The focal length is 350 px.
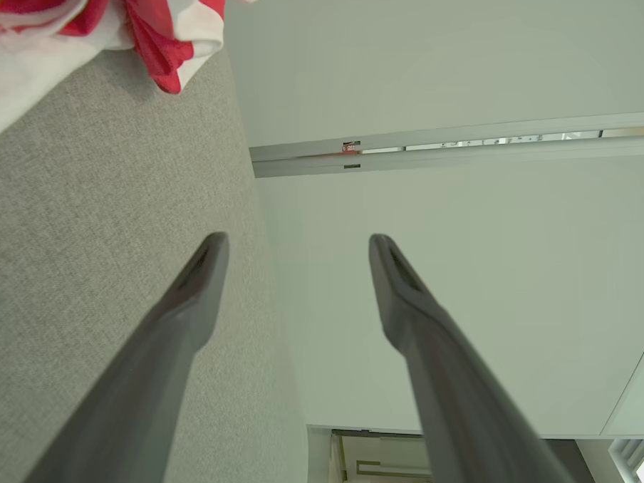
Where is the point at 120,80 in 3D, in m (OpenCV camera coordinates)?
(-0.112, -0.090, 0.177)

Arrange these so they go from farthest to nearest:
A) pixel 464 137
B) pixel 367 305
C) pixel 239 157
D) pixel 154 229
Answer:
pixel 367 305
pixel 464 137
pixel 239 157
pixel 154 229

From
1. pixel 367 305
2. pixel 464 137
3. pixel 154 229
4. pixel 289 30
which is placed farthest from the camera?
pixel 367 305

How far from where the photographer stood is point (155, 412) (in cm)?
6.0

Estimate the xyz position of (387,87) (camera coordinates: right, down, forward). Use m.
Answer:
(0.124, -0.294, 0.660)

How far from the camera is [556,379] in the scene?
106.0 centimetres

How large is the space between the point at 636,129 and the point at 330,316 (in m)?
0.774

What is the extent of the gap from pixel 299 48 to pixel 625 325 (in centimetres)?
104.0

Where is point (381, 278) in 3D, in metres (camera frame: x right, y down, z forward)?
(0.015, 0.009, 0.094)

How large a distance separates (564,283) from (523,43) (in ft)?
1.854

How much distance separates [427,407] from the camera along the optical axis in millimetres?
72

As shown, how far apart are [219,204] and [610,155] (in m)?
0.791

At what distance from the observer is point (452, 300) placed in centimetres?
92.2

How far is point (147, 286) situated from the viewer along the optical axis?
0.646 feet

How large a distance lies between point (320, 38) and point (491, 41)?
30.2 centimetres

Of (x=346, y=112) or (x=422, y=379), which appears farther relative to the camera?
(x=346, y=112)

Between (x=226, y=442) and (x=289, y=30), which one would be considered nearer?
(x=226, y=442)

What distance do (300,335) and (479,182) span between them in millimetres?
619

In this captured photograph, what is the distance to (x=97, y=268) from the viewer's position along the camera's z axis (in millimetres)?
160

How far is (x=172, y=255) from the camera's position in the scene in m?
0.223

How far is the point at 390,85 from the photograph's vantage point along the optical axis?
2.156ft

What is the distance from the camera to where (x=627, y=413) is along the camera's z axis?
3.653ft

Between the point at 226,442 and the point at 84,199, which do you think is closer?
the point at 84,199
